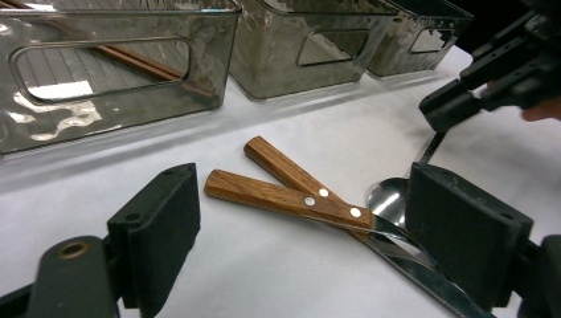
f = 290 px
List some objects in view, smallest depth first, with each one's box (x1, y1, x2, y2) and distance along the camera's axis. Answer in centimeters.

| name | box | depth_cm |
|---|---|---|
| clear gray plastic bin | [0, 0, 241, 154] | 20.7 |
| clear gray plastic bin | [230, 0, 397, 99] | 21.5 |
| clear gray plastic bin | [368, 0, 472, 77] | 32.1 |

